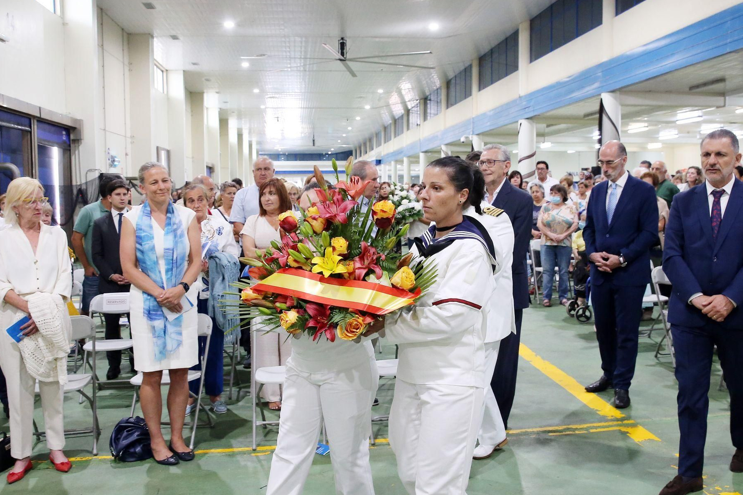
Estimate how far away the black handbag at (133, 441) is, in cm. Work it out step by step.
Edges: (130, 417), (130, 462)
Physical span: about 26.5 cm
Span in pixels = 462 - 417 = 45 px
Focal length: about 650 px
Depth = focal length * physical span / span in pixels = 650 * 26.5 / 45 = 382.8 cm
